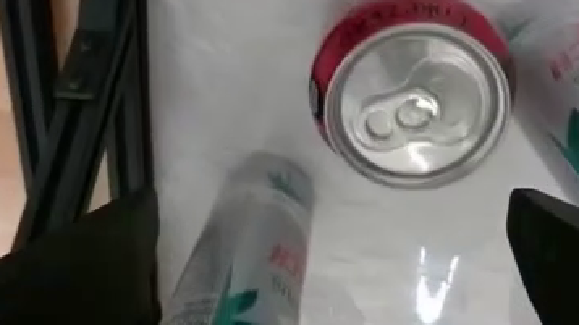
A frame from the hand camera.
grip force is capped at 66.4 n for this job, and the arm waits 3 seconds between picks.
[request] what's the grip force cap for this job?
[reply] the grip force is capped at 66.4 n.
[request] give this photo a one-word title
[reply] drinks
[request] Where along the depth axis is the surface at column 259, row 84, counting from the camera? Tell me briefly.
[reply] It's about 11.4 in away.
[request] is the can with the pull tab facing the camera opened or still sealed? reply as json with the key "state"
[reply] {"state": "sealed"}
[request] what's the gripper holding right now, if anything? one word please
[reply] nothing
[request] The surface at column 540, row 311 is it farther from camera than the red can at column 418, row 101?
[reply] no
